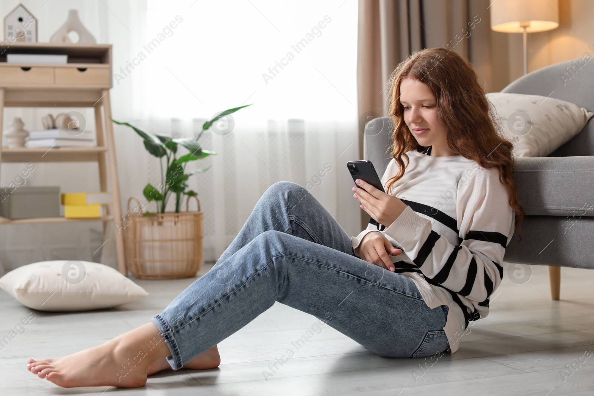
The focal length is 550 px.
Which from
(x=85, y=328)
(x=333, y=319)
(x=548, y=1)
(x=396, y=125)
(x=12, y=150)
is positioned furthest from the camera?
(x=548, y=1)

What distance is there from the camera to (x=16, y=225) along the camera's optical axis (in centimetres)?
230

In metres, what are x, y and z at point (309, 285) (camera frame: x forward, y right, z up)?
(0.87, 0.02, -0.14)

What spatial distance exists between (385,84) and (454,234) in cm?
172

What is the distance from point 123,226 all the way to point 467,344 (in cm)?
153

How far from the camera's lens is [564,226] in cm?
107

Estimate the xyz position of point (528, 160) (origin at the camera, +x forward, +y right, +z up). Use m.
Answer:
(1.12, 0.48, 0.08)

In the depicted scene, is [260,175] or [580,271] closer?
[580,271]

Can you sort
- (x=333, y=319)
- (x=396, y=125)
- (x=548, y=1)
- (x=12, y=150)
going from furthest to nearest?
(x=548, y=1) → (x=12, y=150) → (x=396, y=125) → (x=333, y=319)

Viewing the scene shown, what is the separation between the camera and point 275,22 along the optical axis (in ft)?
8.20

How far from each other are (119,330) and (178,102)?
1351 millimetres

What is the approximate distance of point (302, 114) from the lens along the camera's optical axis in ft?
8.50

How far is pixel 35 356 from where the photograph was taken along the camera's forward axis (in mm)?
1098

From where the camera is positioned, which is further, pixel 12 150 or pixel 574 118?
pixel 12 150

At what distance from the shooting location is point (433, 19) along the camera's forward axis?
8.57 feet

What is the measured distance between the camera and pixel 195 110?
2465 millimetres

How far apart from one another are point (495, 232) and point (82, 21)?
206cm

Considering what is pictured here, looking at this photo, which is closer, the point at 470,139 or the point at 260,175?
the point at 470,139

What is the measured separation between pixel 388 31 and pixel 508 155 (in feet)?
5.54

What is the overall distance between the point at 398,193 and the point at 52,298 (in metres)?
1.01

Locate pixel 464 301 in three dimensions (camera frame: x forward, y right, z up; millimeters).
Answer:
(949, 292, -180)

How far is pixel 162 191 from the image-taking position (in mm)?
2154

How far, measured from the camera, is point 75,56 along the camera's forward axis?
2203 millimetres
